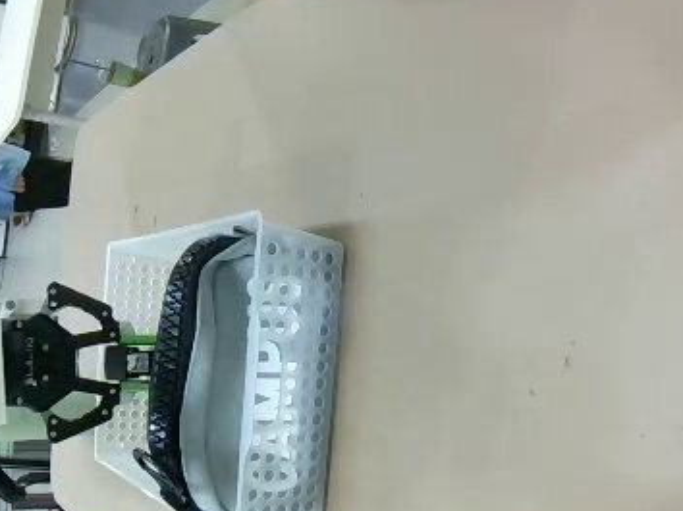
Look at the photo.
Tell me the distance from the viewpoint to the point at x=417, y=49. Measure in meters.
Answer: 0.442 m.
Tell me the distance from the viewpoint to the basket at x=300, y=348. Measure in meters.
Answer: 0.452 m.
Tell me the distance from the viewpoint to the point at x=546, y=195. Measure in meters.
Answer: 0.348 m.
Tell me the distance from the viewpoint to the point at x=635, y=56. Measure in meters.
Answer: 0.313 m.
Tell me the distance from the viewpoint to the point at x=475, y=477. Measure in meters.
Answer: 0.359 m.
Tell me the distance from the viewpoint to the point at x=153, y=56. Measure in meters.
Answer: 2.197 m.
